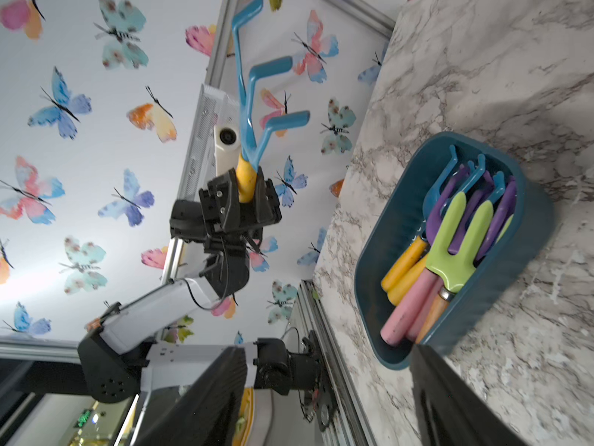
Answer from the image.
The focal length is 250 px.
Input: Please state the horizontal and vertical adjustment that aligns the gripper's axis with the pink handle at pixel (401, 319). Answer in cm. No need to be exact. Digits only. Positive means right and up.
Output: (+10, -15)
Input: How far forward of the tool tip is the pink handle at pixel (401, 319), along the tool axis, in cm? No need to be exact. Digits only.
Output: 16
